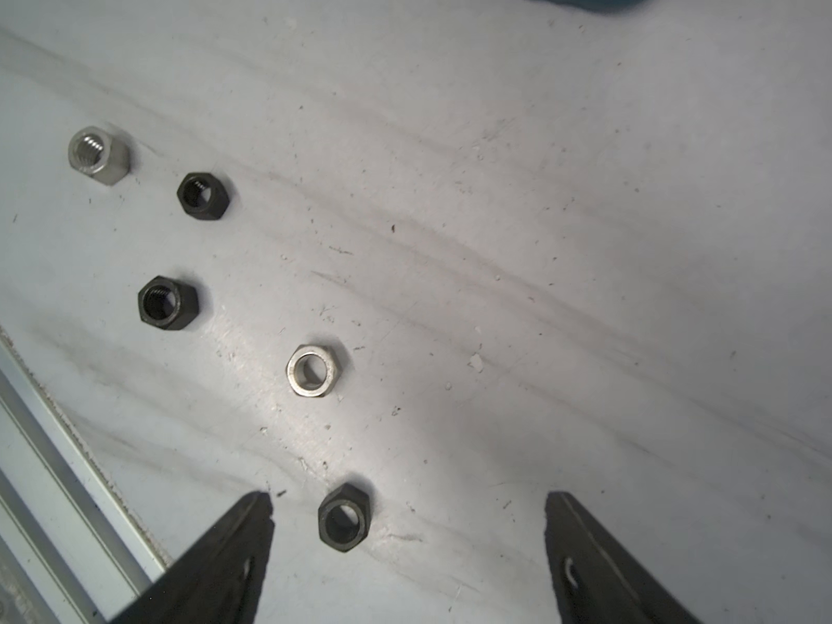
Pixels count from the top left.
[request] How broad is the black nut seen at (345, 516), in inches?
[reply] Just about 1.0 in.
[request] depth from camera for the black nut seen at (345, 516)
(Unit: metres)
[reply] Looks like 0.169 m.
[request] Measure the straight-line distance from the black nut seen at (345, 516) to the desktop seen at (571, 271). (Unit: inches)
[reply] ~6.3 in
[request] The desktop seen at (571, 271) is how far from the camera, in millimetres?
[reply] The desktop seen at (571, 271) sits about 180 mm away.
